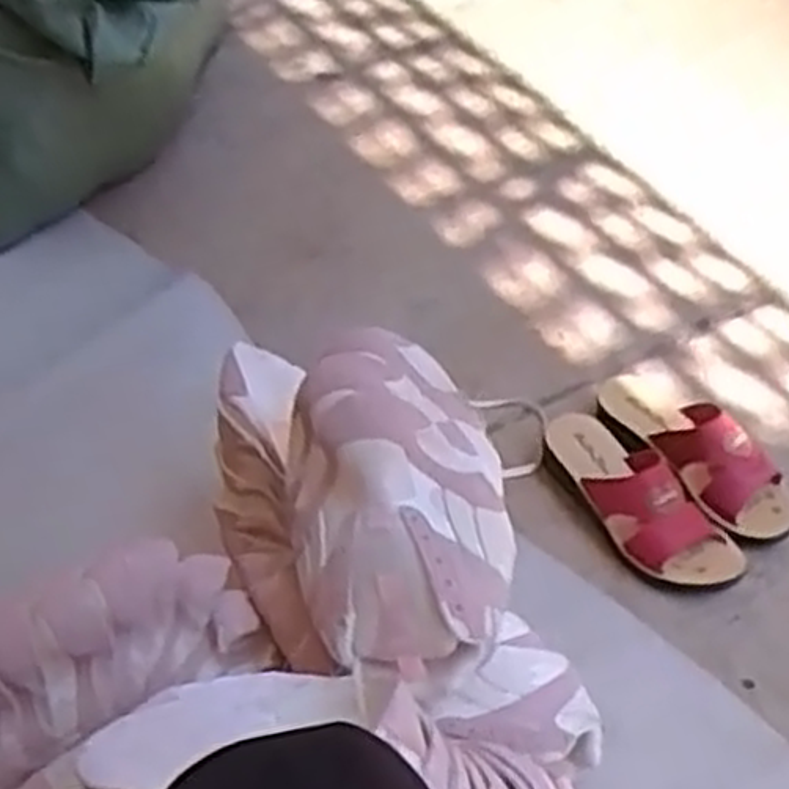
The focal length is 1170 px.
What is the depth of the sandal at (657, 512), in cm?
108.2
